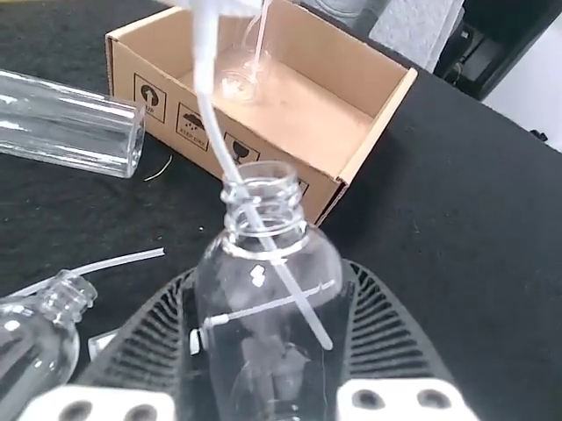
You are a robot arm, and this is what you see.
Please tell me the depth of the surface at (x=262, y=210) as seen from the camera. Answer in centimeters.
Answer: 10.2
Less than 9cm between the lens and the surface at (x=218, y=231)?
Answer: no
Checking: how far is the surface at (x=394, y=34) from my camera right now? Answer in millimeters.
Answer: 505
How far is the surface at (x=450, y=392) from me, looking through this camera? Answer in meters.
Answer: 0.076
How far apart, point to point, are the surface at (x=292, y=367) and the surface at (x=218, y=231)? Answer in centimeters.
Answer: 12.4
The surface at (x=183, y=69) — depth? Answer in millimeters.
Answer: 292
